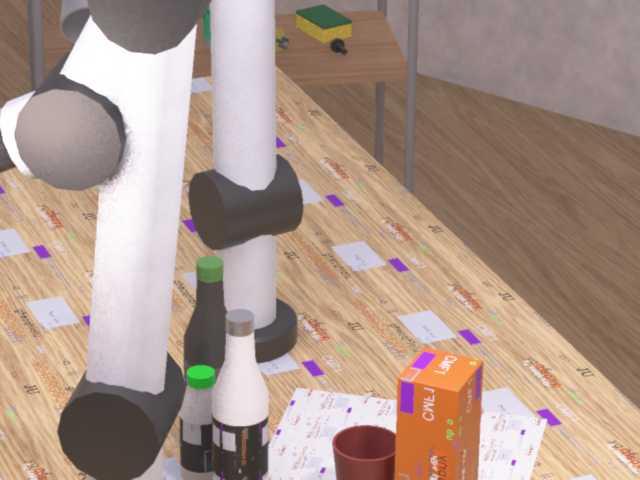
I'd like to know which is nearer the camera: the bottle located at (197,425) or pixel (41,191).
bottle located at (197,425)
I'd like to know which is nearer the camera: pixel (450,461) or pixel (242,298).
pixel (450,461)
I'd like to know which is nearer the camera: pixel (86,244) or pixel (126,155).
pixel (126,155)
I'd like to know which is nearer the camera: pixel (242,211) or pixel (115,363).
pixel (115,363)
